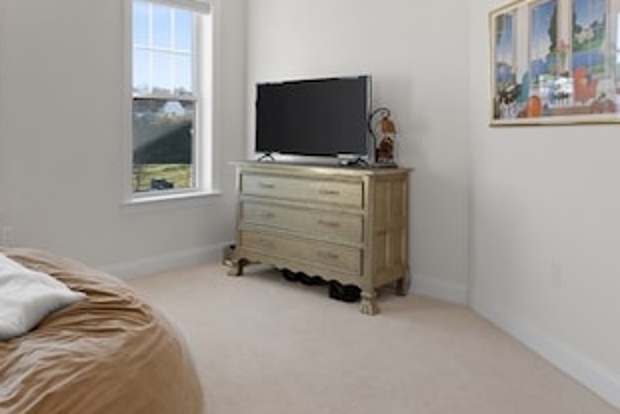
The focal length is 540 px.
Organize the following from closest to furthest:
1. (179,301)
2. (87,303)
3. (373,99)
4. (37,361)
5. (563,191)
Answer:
(37,361)
(87,303)
(563,191)
(179,301)
(373,99)

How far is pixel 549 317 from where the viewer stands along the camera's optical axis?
311 cm

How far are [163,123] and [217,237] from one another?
3.63 feet

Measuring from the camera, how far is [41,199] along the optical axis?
10.6ft

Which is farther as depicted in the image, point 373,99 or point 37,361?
point 373,99

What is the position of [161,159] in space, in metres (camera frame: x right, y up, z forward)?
(-1.23, 0.39, 4.23)

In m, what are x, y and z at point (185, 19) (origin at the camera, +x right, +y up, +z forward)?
(-1.05, 1.58, 4.26)

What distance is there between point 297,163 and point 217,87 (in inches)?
39.7

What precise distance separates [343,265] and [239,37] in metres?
2.23

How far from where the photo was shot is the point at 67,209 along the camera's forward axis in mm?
3386

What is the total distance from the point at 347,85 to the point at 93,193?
1956mm

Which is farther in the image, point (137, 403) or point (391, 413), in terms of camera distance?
point (391, 413)

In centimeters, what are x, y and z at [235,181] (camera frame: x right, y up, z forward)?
(-69, 24, 475)

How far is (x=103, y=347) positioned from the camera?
5.09 ft

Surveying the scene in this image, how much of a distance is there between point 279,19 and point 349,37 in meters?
0.70

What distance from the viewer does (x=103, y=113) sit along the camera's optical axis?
3.55 metres

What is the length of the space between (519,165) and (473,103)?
0.62 metres

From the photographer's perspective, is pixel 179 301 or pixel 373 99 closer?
pixel 179 301

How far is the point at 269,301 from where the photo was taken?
12.1 ft

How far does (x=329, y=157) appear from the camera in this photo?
4079mm

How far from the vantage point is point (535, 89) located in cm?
310

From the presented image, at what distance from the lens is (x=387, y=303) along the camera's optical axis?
3.88 meters

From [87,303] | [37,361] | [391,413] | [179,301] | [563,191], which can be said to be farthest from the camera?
[179,301]
